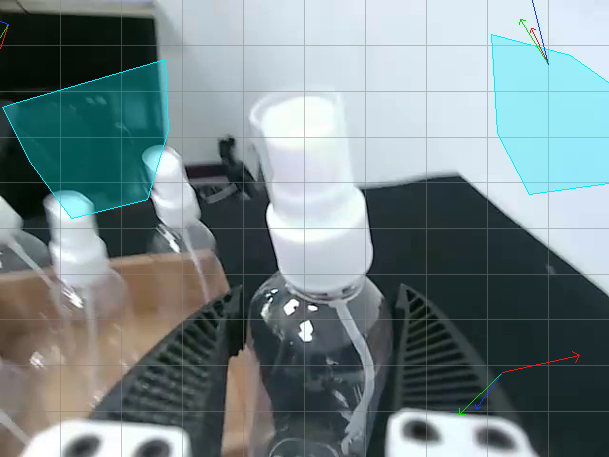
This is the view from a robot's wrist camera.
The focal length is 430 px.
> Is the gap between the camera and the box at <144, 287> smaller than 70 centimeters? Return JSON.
{"estimate": true}
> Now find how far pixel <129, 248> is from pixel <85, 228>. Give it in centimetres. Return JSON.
{"estimate_cm": 19.7}
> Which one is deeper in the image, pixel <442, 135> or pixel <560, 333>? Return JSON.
{"estimate": "pixel <442, 135>"}
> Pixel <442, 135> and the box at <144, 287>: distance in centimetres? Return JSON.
{"estimate_cm": 51.7}
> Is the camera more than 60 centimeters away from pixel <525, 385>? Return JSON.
{"estimate": false}
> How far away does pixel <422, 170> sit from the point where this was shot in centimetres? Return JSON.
{"estimate_cm": 73.7}
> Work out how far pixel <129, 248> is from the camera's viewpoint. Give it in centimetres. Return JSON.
{"estimate_cm": 39.9}
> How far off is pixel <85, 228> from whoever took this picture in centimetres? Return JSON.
{"estimate_cm": 21.1}
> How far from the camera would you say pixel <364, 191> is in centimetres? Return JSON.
{"estimate_cm": 53.4}
